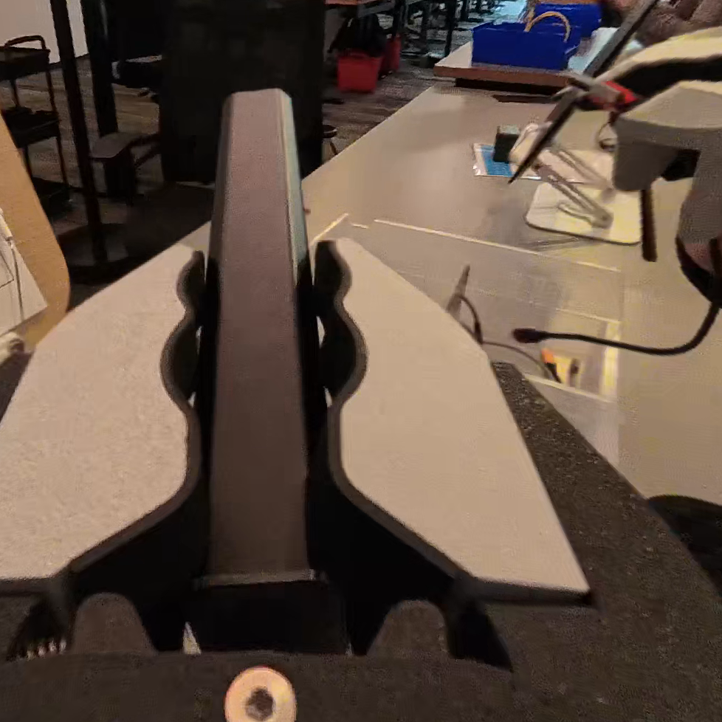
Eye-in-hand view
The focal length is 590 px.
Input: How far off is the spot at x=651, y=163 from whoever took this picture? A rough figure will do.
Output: around 26 centimetres
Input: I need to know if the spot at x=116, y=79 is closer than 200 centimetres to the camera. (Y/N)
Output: N
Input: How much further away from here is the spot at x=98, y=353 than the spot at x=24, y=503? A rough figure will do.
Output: around 2 centimetres
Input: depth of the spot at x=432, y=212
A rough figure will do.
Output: around 102 centimetres
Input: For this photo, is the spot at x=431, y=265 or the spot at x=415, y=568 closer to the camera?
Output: the spot at x=415, y=568
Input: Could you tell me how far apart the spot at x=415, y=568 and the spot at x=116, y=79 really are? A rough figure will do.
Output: around 316 centimetres
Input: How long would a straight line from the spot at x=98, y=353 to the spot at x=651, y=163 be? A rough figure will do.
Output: around 25 centimetres
